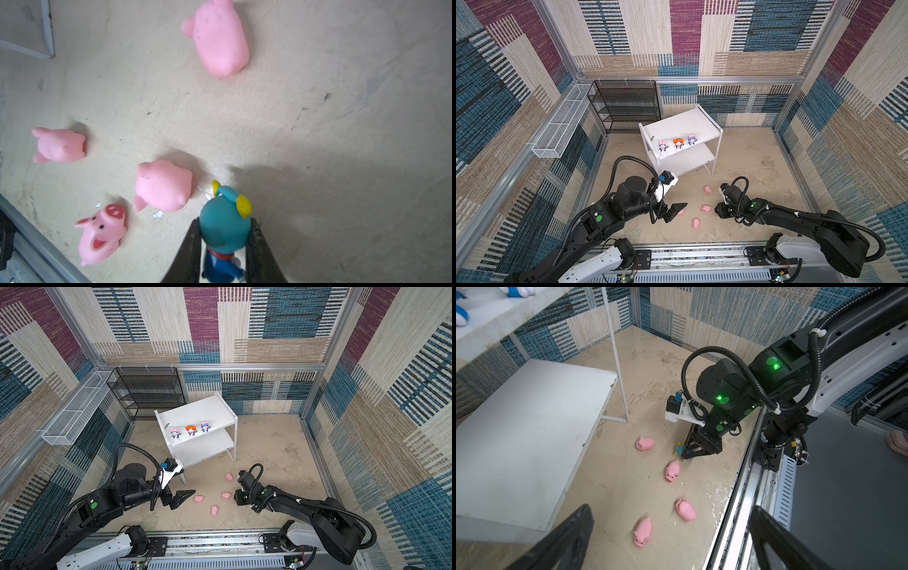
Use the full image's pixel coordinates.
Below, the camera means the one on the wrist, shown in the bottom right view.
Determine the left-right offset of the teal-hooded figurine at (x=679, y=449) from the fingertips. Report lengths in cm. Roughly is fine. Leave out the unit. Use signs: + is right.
2

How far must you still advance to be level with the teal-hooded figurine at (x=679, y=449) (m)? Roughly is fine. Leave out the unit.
0.28

